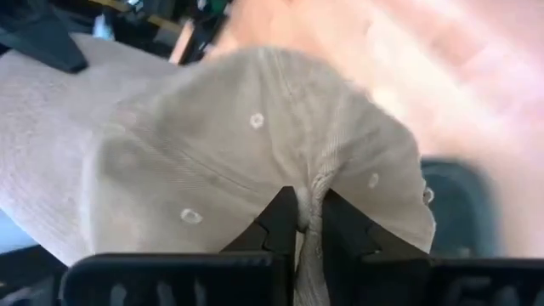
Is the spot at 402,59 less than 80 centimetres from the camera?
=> Yes
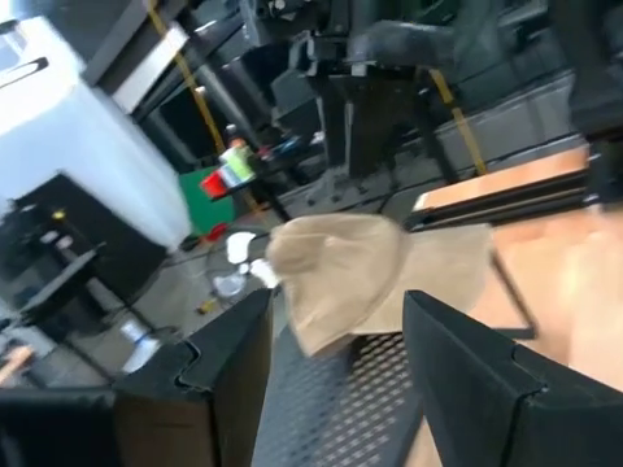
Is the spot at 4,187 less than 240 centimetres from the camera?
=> No
